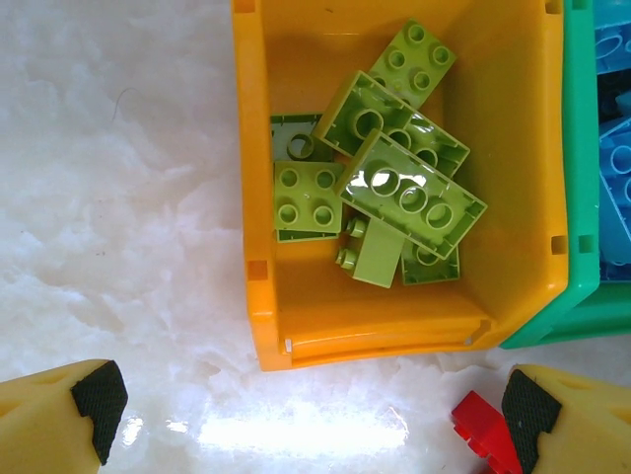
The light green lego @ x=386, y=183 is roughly 30 mm across.
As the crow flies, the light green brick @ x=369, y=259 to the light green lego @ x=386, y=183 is 38 mm.
